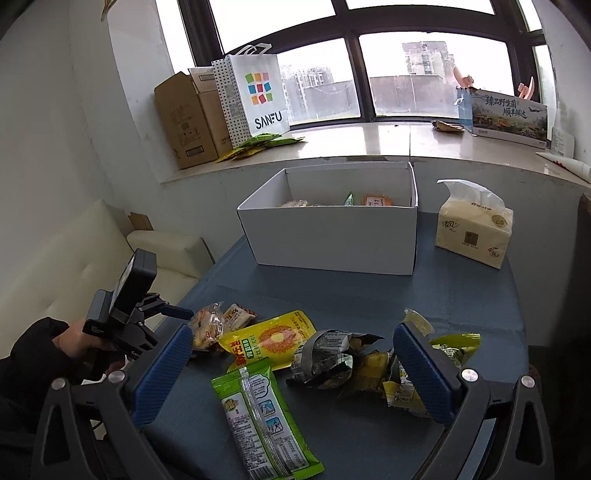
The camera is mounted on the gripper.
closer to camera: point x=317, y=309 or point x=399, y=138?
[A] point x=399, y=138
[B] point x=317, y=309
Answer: [B] point x=317, y=309
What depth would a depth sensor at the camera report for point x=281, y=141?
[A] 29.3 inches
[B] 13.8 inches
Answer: [A] 29.3 inches
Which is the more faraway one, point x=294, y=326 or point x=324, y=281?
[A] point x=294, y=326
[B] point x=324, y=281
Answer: [B] point x=324, y=281
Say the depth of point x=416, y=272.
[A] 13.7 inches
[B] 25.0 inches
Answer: [A] 13.7 inches
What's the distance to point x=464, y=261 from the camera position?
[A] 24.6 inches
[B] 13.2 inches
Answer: [B] 13.2 inches
